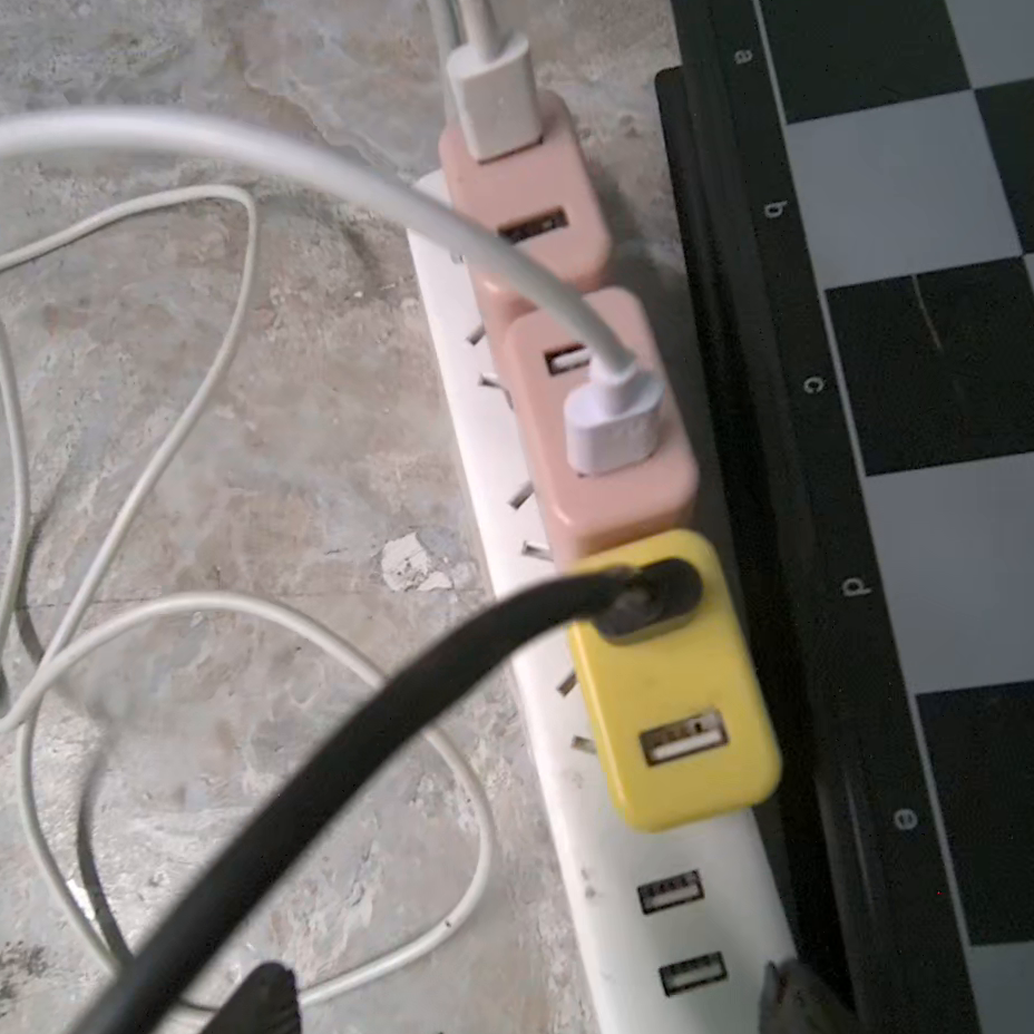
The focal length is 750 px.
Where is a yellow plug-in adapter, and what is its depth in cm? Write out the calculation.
Location: (688, 749)
Endpoints: (587, 706), (749, 656)
Apparent span = √((749 - 587)² + (706 - 656)²) = 170 px
True span ≈ 2.5 cm
Depth = focal length × true span / apparent span = 750 × 2.5 / 170 = 11.0 cm
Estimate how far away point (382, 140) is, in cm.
22.9
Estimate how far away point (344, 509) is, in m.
0.20
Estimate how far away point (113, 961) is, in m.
0.18
